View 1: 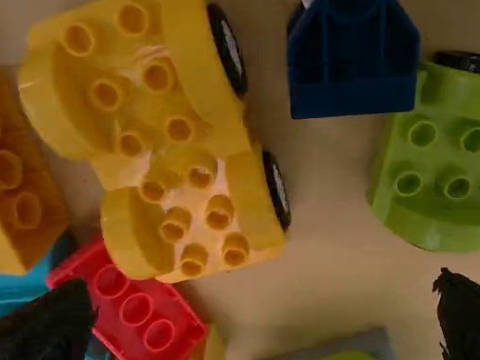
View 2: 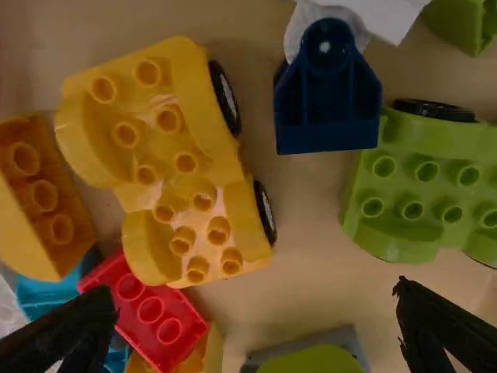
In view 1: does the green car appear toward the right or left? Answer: right
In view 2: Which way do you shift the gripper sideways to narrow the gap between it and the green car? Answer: right
